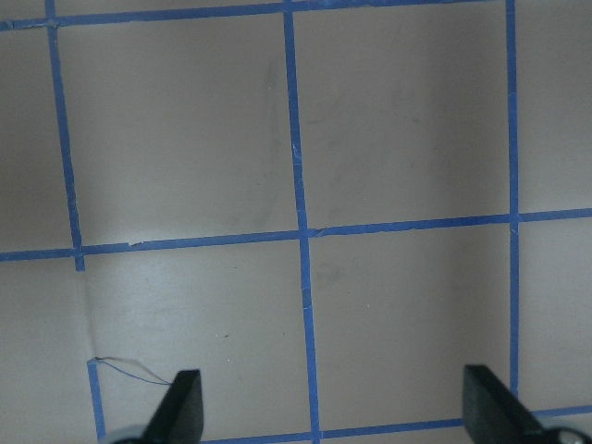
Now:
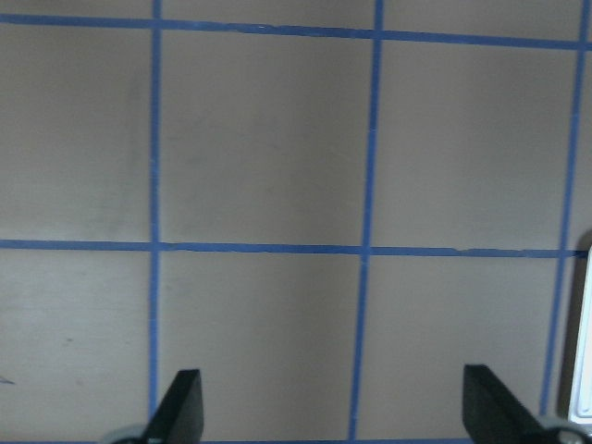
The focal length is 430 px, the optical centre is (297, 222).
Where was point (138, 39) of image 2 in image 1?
[270, 25]
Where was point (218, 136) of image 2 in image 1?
[358, 115]
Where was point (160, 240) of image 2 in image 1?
[308, 226]
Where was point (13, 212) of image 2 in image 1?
[162, 213]
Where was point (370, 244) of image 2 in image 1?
[518, 211]
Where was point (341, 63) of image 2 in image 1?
[476, 27]
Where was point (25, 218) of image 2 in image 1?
[174, 218]
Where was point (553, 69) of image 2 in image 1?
out of view
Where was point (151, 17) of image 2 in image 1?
[283, 2]
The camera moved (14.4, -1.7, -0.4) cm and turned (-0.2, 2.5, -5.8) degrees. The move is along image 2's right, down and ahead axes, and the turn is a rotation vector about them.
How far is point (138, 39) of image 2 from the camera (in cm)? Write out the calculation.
Same point in image 1: (270, 25)
Lens distortion: small
Corrected for the turn = (270, 25) rotated by (0.2, -2.5, 5.8) degrees = (271, 20)
Shift in x = 271 − 138 = 133 px
Pixels from centre = 271 − 297 = -26 px
Depth = (focal length × move right − pixels from centre × move ahead) ÷ shift = (430 × 14.4 − (-26) × (-0.4)) ÷ 133 = (6192 − 10.4) ÷ 133 = 6181.6 ÷ 133 = 46.5 cm
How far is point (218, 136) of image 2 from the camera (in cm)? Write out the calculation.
Same point in image 1: (358, 115)
Lens distortion: small
Corrected for the turn = (358, 115) rotated by (0.2, -2.5, 5.8) degrees = (350, 120)
Shift in x = 350 − 218 = 132 px
Pixels from centre = 350 − 297 = 53 px
Depth = (focal length × move right − pixels from centre × move ahead) ÷ shift = (430 × 14.4 − 53 × (-0.4)) ÷ 132 = (6192 − (-21.2)) ÷ 132 = 6213.2 ÷ 132 = 47.1 cm
